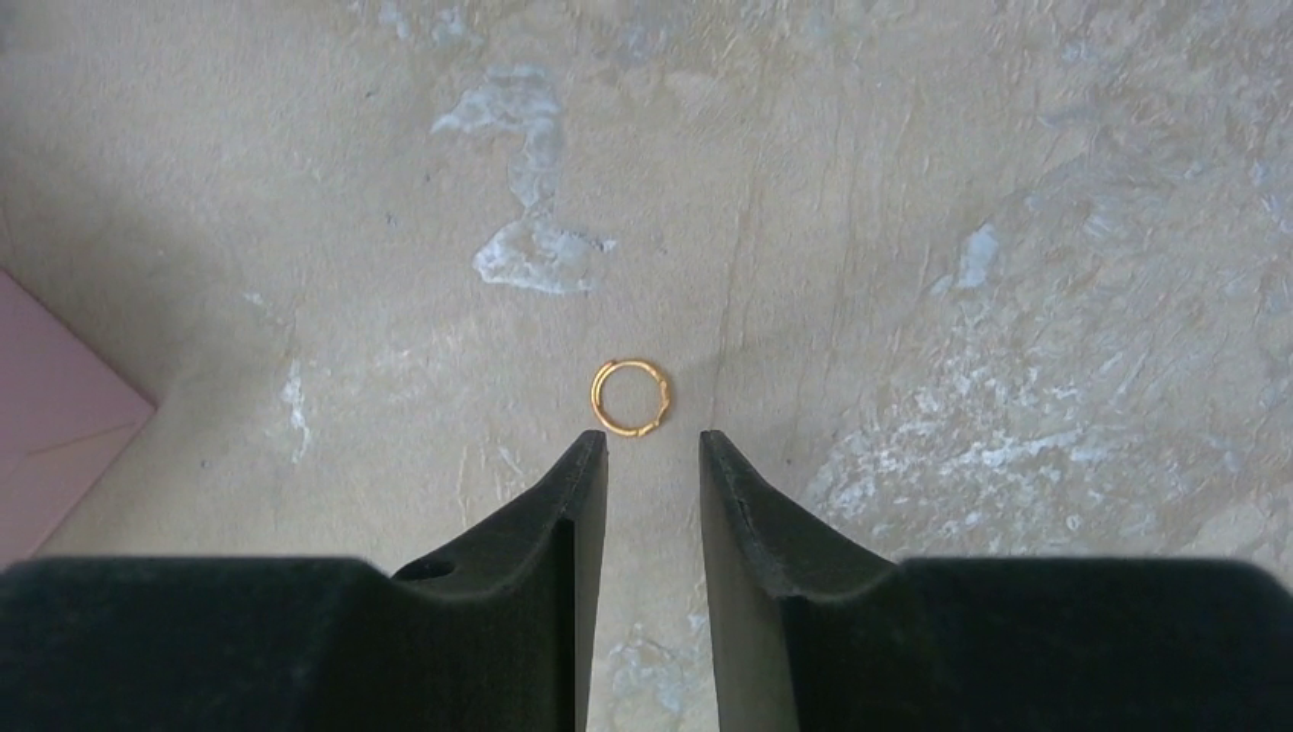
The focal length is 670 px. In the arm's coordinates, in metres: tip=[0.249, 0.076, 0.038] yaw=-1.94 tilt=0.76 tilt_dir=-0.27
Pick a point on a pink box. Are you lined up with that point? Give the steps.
Pink box: at (73, 415)
Spot straight below the gripper: (663, 417)
Offset right in the picture ≈ -0.149 m
Offset up in the picture ≈ 0.002 m
Picture right, in the arm's axes = (cos(yaw), sin(yaw)) = (cos(-1.94), sin(-1.94)) = (-0.361, -0.933)
Picture up, in the arm's axes = (-sin(yaw), cos(yaw)) = (0.933, -0.361)
Move = offset right · picture right + offset up · picture up = -0.149 · (-0.361, -0.933) + 0.002 · (0.933, -0.361) = (0.056, 0.138) m
Target = tip + move = (0.249, 0.076) + (0.056, 0.138) = (0.305, 0.214) m
Distance to move = √(0.056² + 0.138²) = 0.149 m
Lined up (within 0.02 m)? 0.149 ≥ 0.02, so no
